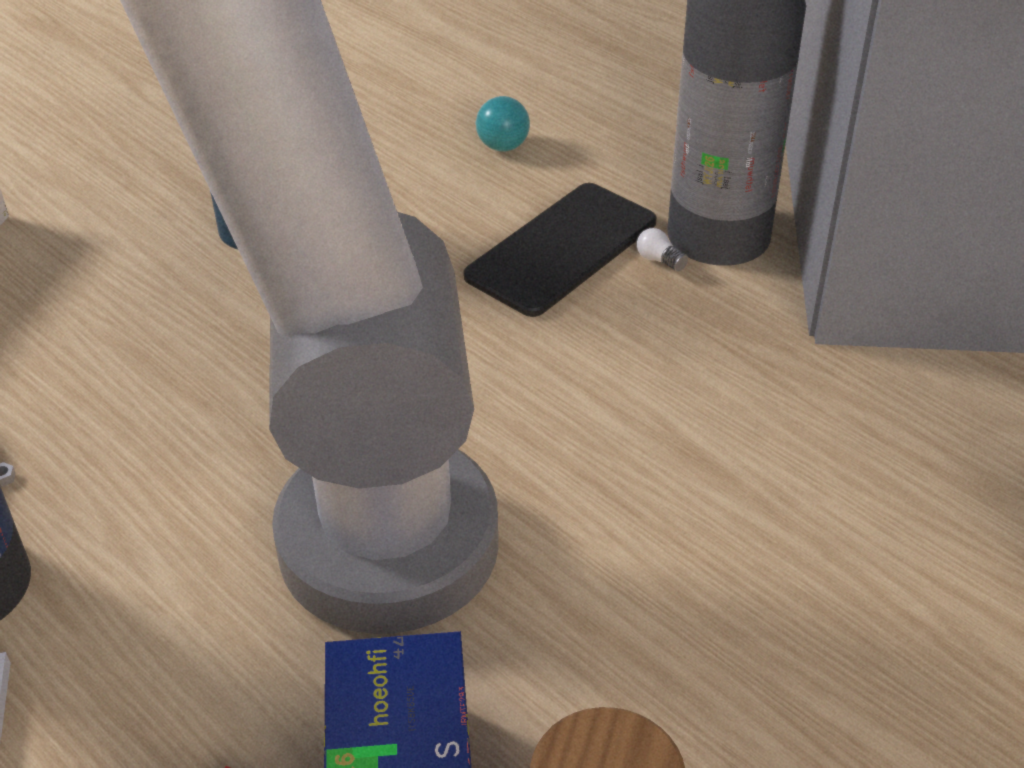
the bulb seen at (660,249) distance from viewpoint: 97.7cm
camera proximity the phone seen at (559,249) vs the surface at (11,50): the phone seen at (559,249)
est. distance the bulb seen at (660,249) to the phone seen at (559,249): 7.2cm
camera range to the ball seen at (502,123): 106.5cm
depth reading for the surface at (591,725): 55.3cm
